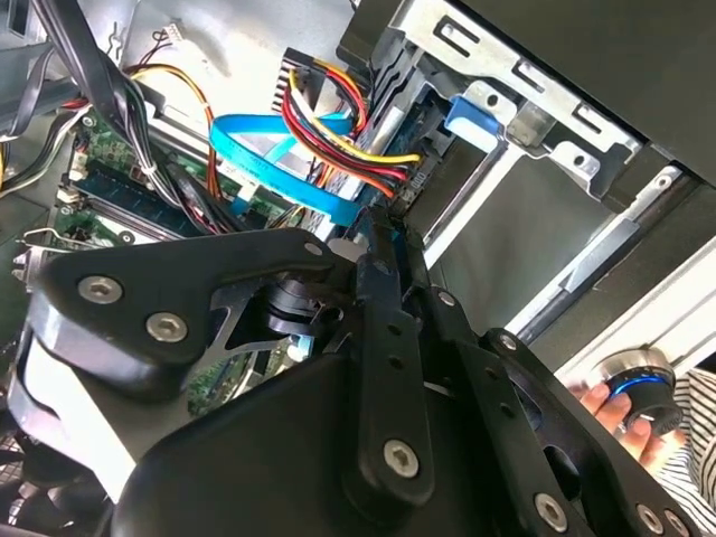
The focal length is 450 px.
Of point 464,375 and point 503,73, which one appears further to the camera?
point 503,73

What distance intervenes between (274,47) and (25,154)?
0.19 m

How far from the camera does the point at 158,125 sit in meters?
0.29

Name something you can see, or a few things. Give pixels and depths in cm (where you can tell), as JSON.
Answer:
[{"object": "round knob", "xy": [640, 392], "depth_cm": 37.7}, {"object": "flat blue wire", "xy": [281, 168]}]

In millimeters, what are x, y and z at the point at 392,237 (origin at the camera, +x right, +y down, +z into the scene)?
(11, -9, 139)

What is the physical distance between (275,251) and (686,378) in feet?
2.55

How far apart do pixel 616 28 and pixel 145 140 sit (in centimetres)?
20.2

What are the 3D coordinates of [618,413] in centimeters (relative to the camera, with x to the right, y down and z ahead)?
(22.4, 12.5, 37.5)

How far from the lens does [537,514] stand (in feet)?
0.21

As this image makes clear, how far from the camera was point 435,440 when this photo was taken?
0.08 m

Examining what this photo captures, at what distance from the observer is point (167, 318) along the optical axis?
0.234 ft

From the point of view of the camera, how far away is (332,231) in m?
0.17

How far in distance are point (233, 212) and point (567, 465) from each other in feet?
0.70

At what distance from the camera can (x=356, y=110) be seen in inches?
7.81

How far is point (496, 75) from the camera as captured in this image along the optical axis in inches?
4.72

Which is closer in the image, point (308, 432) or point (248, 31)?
point (308, 432)

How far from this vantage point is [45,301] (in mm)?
64

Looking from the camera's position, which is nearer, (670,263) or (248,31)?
(670,263)
